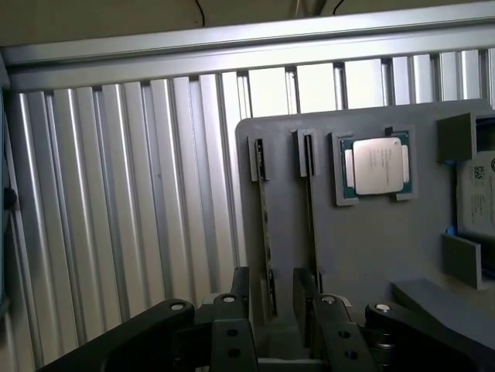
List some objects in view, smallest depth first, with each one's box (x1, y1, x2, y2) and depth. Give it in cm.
silver solid state drive: [457, 150, 495, 239]; 22.0 cm
silver solid state drive: [353, 137, 405, 195]; 23.2 cm
gray plastic tray: [237, 100, 492, 326]; 24.9 cm

